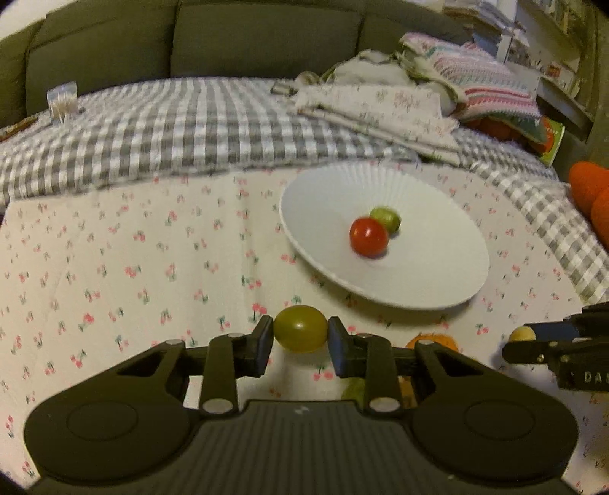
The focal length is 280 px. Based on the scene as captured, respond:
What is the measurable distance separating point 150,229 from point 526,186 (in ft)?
1.817

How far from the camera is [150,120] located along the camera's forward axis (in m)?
0.343

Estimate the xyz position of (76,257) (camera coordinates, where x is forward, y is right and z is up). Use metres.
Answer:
(0.231, -0.237, -0.002)

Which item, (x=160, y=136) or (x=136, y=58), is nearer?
(x=160, y=136)

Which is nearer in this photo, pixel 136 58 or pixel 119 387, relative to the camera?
pixel 119 387

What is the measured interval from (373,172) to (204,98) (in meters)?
0.340

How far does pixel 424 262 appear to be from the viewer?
26.6 centimetres

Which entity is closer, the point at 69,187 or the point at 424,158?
the point at 69,187

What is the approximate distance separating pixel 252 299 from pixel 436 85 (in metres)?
0.606

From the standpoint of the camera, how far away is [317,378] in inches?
7.22

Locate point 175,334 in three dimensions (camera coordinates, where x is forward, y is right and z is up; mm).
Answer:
(193, -94, -60)

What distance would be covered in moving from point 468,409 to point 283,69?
87.5 centimetres

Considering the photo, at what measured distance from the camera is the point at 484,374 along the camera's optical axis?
64 mm

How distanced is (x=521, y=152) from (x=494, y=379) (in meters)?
0.804

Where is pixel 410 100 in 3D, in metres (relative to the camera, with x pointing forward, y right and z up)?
(0.503, 0.233, 0.329)

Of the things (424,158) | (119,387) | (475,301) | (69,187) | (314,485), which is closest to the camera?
(314,485)

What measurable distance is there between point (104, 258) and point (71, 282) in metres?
0.045

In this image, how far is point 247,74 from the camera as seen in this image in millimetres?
693

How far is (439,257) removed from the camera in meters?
0.265

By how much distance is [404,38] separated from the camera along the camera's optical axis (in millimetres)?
605

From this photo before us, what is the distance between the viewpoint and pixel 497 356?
19.8cm

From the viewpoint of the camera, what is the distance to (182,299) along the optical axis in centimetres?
21.6

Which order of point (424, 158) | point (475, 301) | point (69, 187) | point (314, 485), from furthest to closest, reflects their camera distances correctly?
1. point (424, 158)
2. point (69, 187)
3. point (475, 301)
4. point (314, 485)
